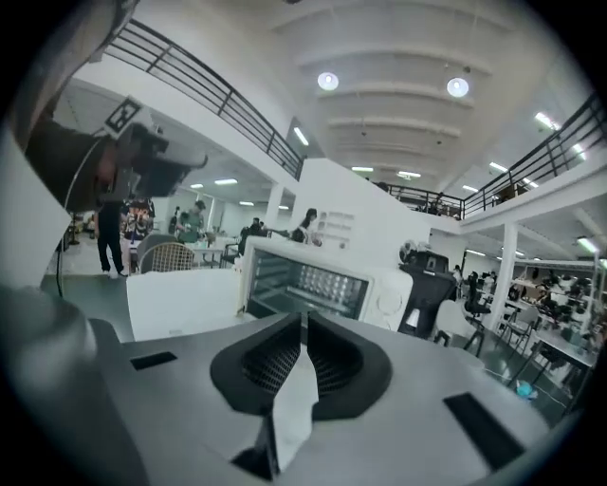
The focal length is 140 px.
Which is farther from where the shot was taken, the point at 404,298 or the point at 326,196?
the point at 326,196

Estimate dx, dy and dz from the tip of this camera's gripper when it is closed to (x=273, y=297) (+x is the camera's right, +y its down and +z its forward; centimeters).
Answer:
(-10.5, 14.9, 39.6)

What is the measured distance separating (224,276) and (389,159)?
819.2 cm

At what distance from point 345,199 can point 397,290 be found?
389.9 centimetres

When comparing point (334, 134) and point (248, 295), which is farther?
point (334, 134)

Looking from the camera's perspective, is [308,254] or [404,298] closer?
[404,298]

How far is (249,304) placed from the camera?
1.367 ft

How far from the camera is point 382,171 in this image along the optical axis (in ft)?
22.264

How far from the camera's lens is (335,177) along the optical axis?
3.920 metres

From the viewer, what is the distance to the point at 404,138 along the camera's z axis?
4.305 metres

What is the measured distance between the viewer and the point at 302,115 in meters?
3.915

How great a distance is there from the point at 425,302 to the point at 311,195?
3757 mm

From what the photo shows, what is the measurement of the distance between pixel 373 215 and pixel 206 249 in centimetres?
392.2

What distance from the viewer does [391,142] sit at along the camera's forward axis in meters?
4.871

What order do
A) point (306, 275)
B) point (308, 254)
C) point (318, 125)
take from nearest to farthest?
point (308, 254)
point (306, 275)
point (318, 125)

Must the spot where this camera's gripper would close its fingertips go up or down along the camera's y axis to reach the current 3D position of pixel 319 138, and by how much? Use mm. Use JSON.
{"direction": "up", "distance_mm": 4310}

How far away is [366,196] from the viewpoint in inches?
142.79

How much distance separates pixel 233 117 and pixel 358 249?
4.222m

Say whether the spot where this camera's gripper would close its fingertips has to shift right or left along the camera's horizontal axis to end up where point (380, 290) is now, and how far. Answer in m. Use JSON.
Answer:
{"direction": "right", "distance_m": 0.157}

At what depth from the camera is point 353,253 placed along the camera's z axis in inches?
143.57

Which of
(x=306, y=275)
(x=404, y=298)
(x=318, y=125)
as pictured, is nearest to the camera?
(x=404, y=298)

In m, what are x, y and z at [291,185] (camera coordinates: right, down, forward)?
(-0.370, -1.713, 4.113)

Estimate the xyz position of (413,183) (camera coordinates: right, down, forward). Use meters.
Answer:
(6.232, -3.350, 6.621)

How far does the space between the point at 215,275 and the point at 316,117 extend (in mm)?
6205

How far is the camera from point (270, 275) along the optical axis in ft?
1.697

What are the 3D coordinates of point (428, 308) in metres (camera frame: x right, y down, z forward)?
(1.132, 0.595, 0.997)

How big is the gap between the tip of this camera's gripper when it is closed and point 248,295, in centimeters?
37.2
